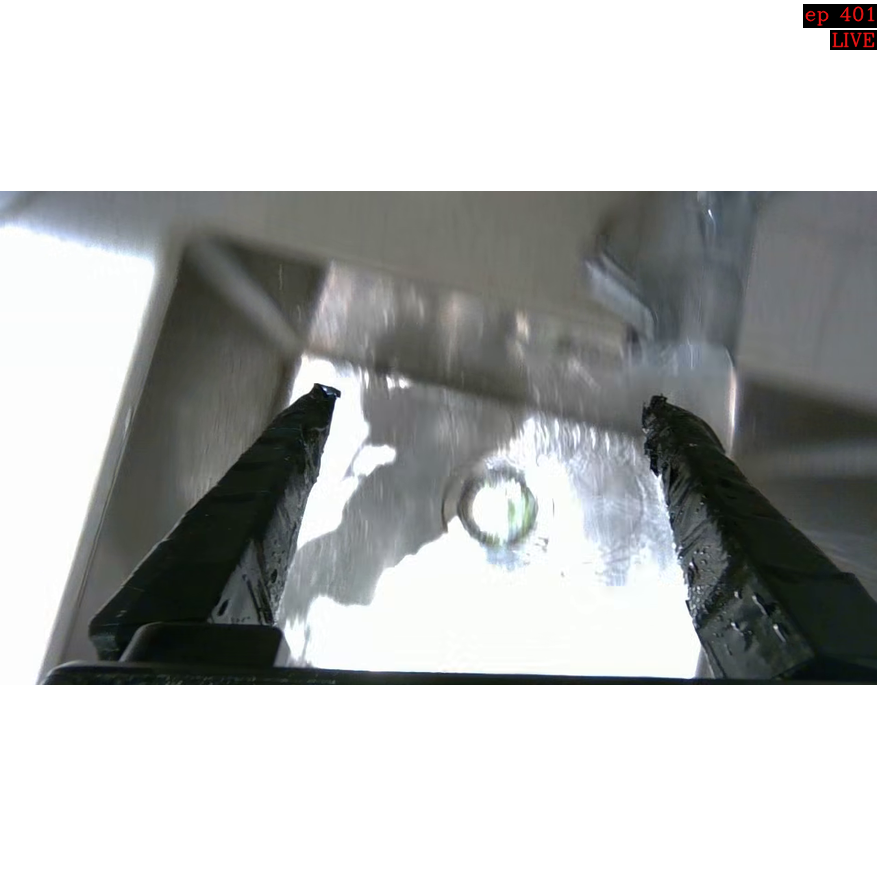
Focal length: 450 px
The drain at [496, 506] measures 82 millimetres across.
